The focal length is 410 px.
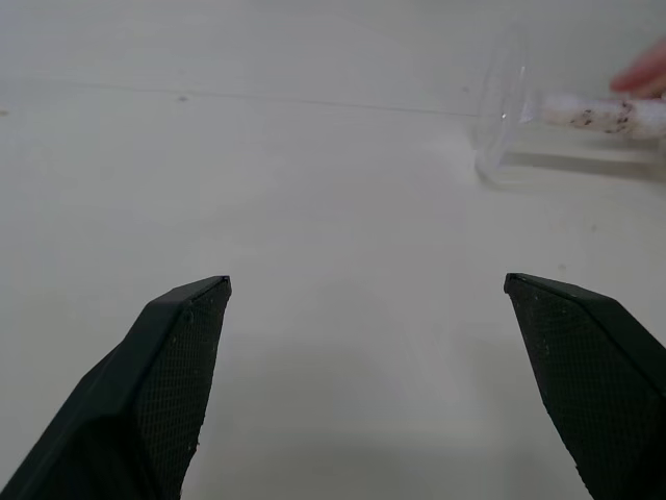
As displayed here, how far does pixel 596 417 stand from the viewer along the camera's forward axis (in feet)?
0.227

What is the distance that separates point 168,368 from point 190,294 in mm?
19

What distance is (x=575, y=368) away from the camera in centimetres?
7.5

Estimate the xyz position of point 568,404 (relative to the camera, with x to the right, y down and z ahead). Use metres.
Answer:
(0.045, 0.029, 0.077)

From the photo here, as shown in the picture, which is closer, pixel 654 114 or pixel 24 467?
pixel 24 467

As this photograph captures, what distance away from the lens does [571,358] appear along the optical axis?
76mm

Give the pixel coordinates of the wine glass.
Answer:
(520, 109)

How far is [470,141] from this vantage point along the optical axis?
249 mm

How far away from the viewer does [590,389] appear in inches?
2.80

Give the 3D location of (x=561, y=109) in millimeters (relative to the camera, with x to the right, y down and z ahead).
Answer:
(122, -73, 213)

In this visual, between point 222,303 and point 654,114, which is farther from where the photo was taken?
point 654,114

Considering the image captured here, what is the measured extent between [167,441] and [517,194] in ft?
0.678

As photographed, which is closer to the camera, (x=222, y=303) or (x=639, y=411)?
(x=639, y=411)

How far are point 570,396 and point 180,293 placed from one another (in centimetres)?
7.9

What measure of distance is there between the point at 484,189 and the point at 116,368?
0.662ft

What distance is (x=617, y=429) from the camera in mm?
65

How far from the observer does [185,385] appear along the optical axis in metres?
0.074

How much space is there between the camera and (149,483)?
0.061 meters
